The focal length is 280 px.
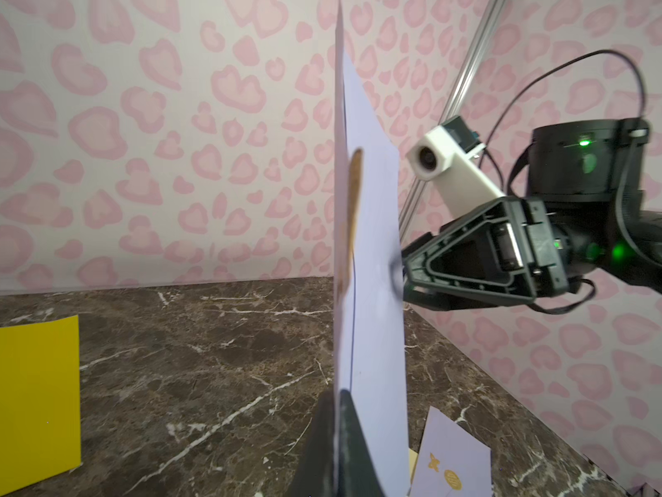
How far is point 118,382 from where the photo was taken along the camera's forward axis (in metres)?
0.365

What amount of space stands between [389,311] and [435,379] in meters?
0.512

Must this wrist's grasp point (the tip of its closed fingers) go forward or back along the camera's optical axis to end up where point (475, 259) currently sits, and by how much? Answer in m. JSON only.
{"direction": "forward", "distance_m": 0.106}

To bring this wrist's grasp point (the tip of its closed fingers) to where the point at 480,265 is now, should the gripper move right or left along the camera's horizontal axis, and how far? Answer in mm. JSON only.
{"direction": "right", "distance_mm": 106}

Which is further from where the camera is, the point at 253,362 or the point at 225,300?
the point at 225,300

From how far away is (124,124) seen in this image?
43.2cm

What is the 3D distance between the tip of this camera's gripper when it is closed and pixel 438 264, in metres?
0.147

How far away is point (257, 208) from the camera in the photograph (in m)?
0.631

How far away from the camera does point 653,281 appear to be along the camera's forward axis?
0.201m

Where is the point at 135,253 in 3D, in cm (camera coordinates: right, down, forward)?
(-36.0, 0.8, 52.0)

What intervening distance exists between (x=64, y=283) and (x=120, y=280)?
0.075 meters

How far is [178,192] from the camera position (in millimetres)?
518

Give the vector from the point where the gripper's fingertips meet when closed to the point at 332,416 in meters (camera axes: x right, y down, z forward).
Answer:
(-0.002, -0.011, -0.026)

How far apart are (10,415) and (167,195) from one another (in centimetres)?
33.5

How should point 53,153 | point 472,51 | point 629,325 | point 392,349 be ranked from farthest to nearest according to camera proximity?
1. point 472,51
2. point 629,325
3. point 53,153
4. point 392,349

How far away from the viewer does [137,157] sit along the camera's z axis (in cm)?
45.9

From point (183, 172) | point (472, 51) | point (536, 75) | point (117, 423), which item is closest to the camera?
point (117, 423)

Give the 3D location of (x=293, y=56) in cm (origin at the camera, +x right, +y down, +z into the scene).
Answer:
(-7.1, -34.0, 52.5)

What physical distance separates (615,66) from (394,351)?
2.630 feet

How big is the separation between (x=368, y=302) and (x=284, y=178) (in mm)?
545

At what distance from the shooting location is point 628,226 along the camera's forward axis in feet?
0.685

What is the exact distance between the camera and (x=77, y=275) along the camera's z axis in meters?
0.482

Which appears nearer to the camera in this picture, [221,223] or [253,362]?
[253,362]

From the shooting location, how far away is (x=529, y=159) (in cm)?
24.2

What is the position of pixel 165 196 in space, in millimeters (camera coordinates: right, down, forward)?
(-299, -88, 509)

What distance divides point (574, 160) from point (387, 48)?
1.803 feet

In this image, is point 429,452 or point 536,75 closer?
point 429,452
